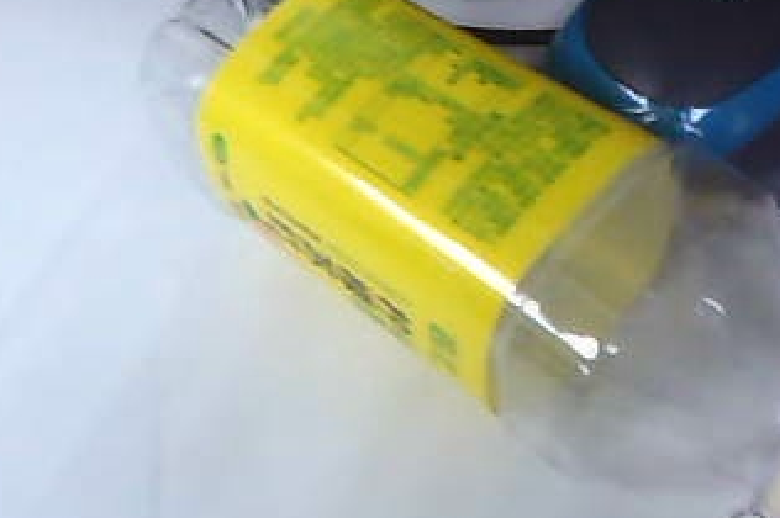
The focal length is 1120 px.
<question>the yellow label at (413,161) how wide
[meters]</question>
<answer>Somewhere near 0.057m.</answer>
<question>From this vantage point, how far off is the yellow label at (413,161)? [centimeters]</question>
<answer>Close to 21.5cm.</answer>
